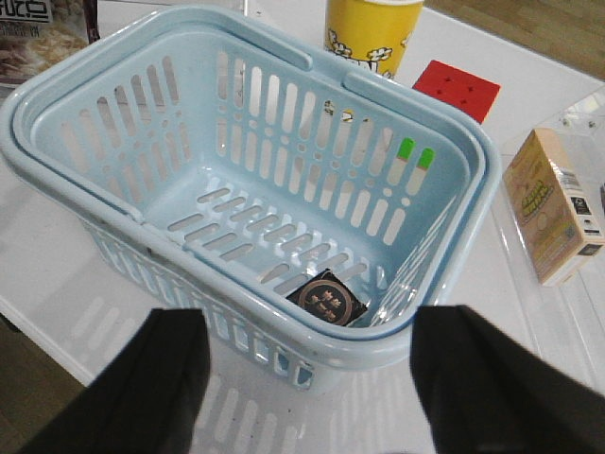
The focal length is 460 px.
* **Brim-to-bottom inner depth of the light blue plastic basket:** 18 centimetres
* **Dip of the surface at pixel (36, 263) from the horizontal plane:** 0 deg
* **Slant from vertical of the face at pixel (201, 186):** 85 deg
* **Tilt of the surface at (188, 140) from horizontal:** 86 deg
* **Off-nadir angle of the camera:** 36 deg
